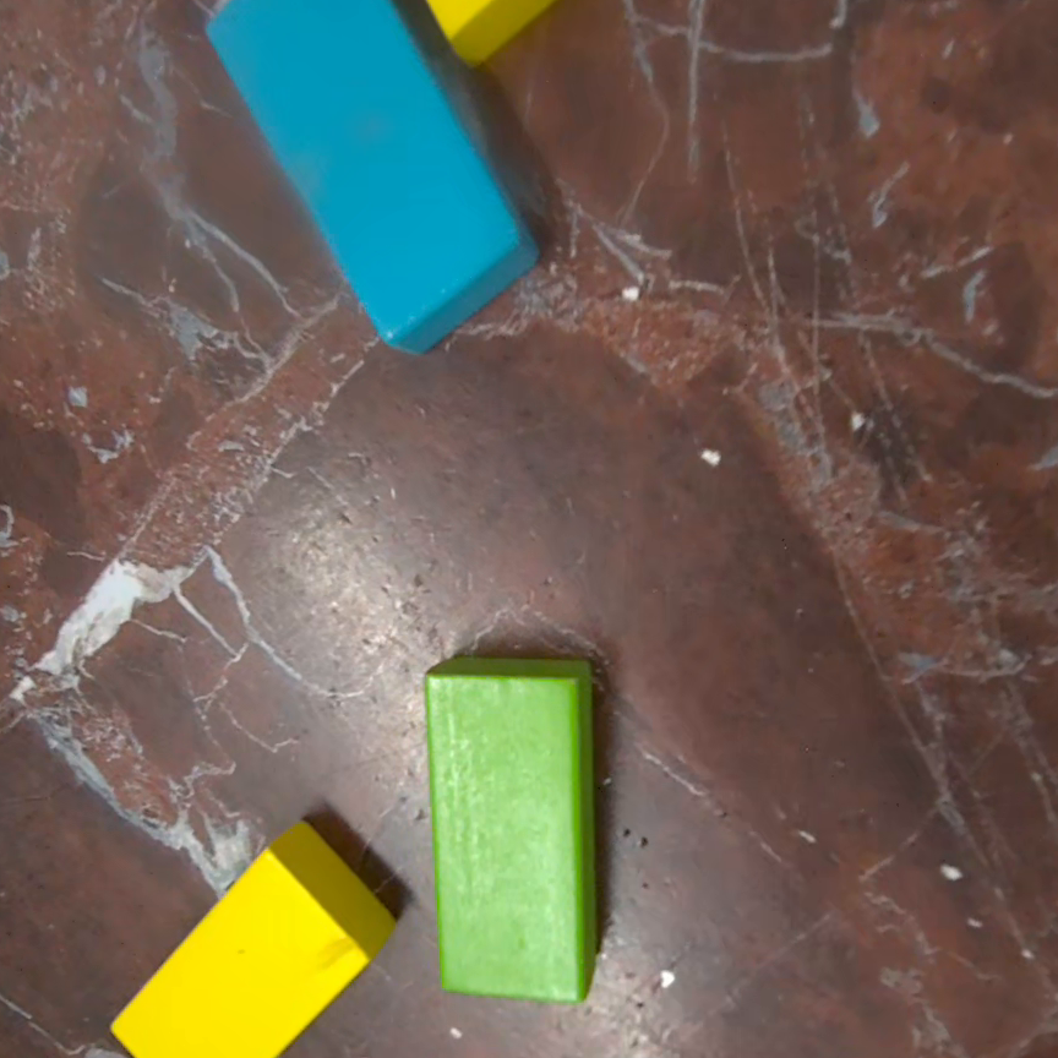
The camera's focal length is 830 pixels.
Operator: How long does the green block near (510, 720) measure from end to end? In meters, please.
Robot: 0.061 m
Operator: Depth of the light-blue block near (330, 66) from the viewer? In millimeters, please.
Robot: 138 mm
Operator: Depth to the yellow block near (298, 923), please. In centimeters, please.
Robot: 16.7 cm
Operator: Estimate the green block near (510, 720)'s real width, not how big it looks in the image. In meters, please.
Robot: 0.030 m
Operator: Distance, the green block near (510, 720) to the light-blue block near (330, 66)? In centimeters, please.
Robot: 10.8 cm
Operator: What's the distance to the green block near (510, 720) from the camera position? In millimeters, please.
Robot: 150 mm
